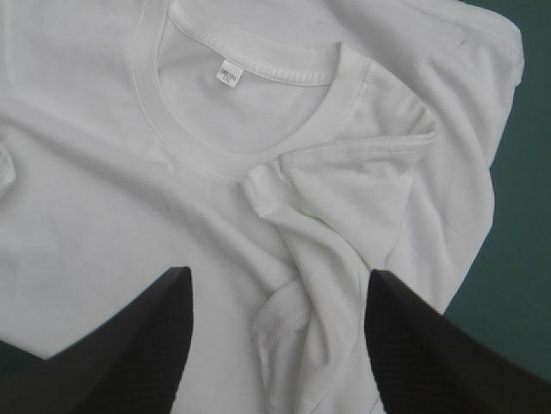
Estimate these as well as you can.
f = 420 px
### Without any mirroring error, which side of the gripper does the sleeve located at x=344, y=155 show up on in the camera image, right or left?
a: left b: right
b

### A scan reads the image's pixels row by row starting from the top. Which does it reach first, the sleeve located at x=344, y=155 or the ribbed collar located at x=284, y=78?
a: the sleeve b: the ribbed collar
b

